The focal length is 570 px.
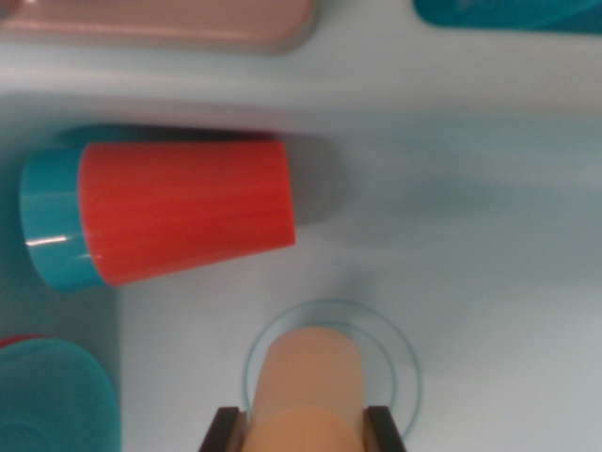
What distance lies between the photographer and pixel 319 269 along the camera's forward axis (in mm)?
190

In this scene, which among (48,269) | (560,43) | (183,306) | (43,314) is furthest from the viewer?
(183,306)

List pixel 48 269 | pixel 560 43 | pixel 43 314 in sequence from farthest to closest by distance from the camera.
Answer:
pixel 43 314
pixel 48 269
pixel 560 43

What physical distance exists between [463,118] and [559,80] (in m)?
0.020

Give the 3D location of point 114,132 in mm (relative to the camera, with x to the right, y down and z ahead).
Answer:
(-56, -29, 169)

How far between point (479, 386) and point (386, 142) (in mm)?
86

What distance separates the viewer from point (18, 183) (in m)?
0.159

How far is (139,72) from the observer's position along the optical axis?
0.121 metres

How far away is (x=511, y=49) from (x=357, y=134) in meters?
0.057

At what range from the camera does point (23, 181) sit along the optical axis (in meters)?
0.150

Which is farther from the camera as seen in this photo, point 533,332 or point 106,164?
point 533,332

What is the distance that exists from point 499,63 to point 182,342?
133 mm

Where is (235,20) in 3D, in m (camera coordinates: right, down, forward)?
(-0.013, -0.039, 0.108)

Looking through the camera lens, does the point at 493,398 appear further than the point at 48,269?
Yes

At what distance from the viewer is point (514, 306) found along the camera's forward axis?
18.8 cm

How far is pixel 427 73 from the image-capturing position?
4.70 inches

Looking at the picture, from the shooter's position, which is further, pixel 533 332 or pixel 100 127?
pixel 533 332

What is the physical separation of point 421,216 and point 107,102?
10.2cm

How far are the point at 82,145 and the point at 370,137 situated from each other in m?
0.083

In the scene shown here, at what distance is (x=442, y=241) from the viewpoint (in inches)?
7.36

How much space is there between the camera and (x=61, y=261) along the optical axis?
151 millimetres

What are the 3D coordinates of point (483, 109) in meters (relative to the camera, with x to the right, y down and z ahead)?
(0.038, -0.026, 0.122)

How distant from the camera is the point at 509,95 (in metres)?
0.120
